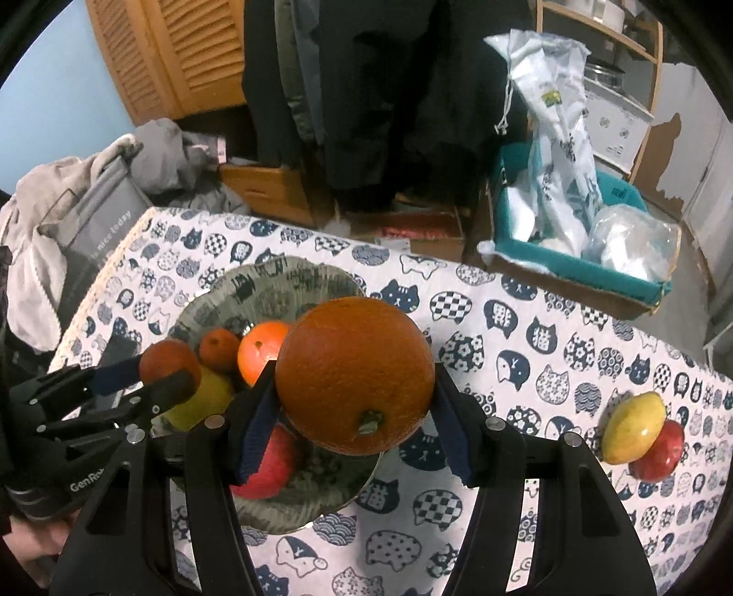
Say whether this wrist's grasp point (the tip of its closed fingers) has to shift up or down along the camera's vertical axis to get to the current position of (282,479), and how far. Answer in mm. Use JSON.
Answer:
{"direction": "down", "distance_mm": 96}

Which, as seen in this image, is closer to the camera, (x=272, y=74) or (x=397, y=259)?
(x=397, y=259)

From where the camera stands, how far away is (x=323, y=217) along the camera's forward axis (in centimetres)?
82.7

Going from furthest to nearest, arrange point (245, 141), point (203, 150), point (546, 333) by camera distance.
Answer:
point (245, 141) → point (203, 150) → point (546, 333)

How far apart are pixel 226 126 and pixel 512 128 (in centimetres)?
83.6

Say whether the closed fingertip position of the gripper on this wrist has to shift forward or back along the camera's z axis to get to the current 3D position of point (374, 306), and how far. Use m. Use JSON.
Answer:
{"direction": "back", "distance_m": 0.026}

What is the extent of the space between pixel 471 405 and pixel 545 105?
1.244 ft

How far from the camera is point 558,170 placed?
0.31 m

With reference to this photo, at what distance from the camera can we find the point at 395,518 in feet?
0.54

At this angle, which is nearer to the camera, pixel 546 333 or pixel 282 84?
pixel 546 333

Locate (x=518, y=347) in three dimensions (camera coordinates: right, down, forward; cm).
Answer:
(15.2, 4.7, 22.8)

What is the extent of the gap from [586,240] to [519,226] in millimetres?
123

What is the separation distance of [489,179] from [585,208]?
7.08 inches

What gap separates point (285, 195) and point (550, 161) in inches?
26.12

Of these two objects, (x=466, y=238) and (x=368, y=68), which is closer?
(x=368, y=68)

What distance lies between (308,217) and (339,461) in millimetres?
705

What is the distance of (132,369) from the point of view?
0.493 ft

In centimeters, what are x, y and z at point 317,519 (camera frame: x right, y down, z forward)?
(-2.4, 14.5, 14.1)

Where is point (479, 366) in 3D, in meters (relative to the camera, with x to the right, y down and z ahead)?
(0.107, 0.059, 0.219)

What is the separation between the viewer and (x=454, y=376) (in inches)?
8.44

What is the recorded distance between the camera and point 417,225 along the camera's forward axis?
0.67 m

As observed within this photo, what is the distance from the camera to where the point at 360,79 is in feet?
1.00

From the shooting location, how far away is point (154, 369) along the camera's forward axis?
0.14m

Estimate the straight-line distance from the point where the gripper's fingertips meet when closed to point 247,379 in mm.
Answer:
135

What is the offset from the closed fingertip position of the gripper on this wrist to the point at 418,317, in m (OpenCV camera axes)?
(0.060, -0.017, 0.136)

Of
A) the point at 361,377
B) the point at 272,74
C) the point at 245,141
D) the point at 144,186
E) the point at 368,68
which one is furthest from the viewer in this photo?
the point at 245,141

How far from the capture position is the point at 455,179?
0.49 m
